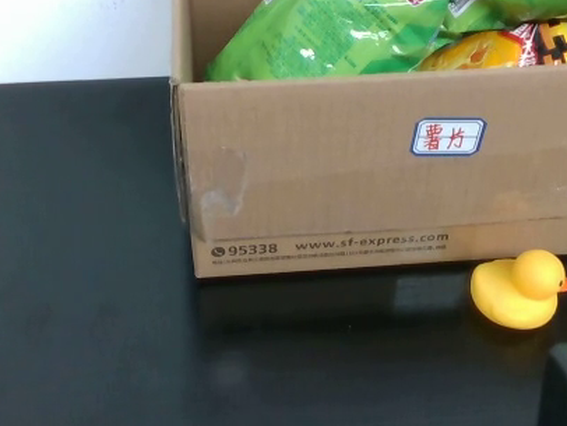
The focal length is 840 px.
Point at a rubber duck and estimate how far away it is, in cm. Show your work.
Pixel: (514, 292)
Edges: (513, 260), (532, 328)
Apparent span = √((532 − 513)² + (328 − 260)²) = 71 px
Actual span ≈ 4.0 cm
Distance from the camera = focal length × actual span / apparent span = 840 × 4.0 / 71 = 47.3 cm
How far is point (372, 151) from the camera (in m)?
0.450
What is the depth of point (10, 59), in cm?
65.1
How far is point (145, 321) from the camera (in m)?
0.496
